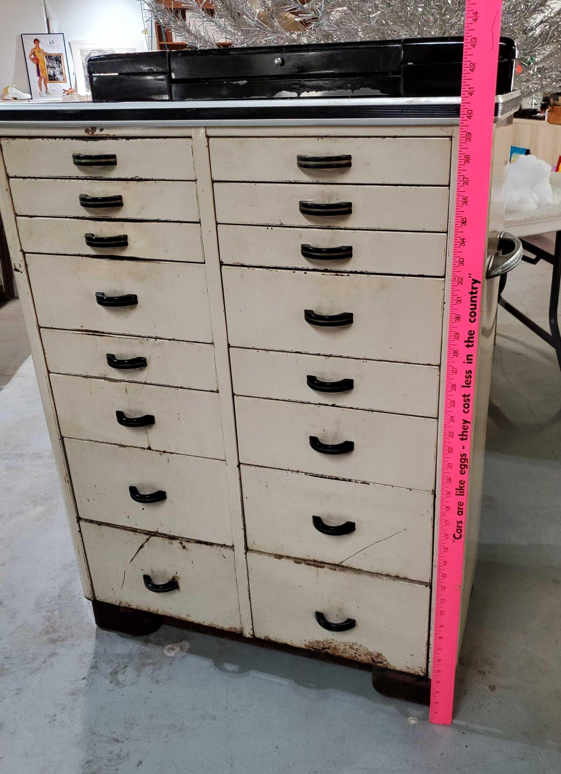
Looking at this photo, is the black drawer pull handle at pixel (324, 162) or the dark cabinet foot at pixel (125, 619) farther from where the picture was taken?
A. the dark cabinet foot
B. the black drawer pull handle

A

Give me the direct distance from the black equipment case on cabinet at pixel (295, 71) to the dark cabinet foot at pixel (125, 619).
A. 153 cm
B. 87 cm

B

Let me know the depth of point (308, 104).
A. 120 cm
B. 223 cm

A

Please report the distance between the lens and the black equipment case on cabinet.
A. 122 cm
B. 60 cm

A

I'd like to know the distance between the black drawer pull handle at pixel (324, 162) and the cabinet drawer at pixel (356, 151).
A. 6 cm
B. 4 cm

B

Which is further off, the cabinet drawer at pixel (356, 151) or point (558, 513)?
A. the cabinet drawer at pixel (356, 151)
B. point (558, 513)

B

